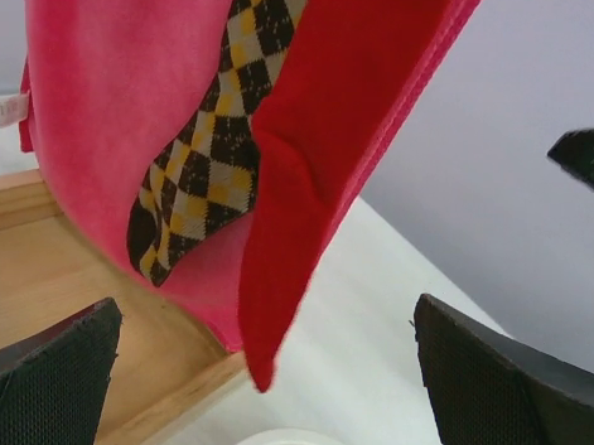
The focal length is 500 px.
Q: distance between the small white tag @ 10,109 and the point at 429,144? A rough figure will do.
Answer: 521 mm.
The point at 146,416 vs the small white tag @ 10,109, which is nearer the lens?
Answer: The point at 146,416.
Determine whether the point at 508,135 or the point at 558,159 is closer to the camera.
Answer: The point at 558,159.
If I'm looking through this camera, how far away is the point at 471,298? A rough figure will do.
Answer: 716 mm.
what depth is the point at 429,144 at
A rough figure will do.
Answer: 697 mm.
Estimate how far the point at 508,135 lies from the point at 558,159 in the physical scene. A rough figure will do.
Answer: 470 mm.
